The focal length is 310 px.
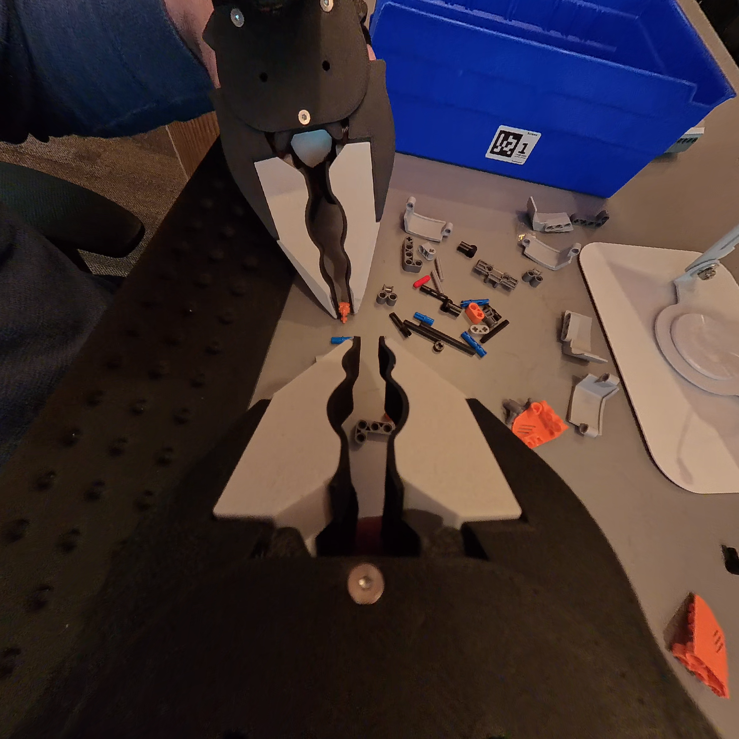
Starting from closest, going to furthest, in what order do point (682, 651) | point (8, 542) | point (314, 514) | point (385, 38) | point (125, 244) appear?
point (314, 514) < point (8, 542) < point (682, 651) < point (385, 38) < point (125, 244)

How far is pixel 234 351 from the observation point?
18.8 cm

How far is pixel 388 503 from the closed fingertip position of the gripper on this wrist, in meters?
0.10

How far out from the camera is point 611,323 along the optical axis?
0.26 m

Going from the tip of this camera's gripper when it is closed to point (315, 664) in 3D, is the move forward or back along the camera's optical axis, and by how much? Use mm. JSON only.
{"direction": "back", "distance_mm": 111}

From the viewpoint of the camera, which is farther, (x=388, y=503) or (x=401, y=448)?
(x=388, y=503)

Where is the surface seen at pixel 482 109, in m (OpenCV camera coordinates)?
(0.098, -0.226, 0.269)

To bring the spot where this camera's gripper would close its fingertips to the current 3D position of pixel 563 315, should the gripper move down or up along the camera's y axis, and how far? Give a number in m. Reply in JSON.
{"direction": "up", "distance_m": 0.032}

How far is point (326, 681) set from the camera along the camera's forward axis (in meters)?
0.04

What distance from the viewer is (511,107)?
26.6 cm

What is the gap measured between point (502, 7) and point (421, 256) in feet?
1.09

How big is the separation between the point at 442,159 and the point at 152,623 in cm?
38.7

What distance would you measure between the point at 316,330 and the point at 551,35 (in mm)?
453

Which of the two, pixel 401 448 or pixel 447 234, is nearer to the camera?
pixel 401 448

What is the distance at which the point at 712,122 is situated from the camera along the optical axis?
1.462 ft

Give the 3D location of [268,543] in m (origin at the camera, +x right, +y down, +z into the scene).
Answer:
(-0.020, 0.034, 0.060)

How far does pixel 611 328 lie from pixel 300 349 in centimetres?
25.8

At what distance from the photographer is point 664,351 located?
0.836ft

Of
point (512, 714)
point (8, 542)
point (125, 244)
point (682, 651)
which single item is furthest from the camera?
point (125, 244)

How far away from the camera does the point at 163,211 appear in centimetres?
120.5

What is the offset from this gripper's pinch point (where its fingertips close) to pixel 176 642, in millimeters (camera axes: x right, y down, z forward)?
(-27, 53, -109)

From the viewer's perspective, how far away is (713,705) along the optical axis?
0.17m

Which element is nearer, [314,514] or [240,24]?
[314,514]

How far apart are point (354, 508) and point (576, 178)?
0.38 metres

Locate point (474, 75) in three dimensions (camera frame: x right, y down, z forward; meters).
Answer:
(0.084, -0.235, 0.247)

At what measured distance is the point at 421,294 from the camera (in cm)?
25.2

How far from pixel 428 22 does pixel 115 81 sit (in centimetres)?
21.8
